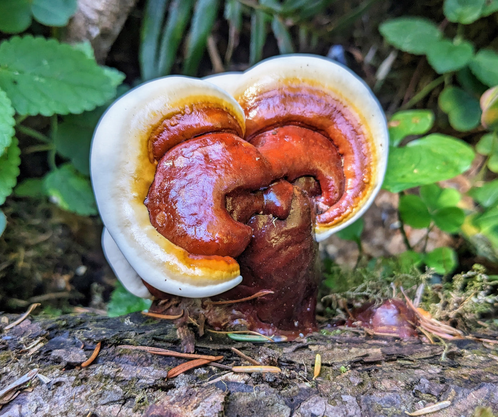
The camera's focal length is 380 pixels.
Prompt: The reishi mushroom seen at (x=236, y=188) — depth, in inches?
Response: I'd estimate 5 in.

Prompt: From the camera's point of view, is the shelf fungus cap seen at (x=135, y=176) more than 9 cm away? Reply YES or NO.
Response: YES

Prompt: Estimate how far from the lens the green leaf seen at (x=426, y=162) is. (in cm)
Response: The camera is 18 cm from the green leaf seen at (x=426, y=162).

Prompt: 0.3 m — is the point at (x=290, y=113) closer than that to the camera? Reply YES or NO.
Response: YES

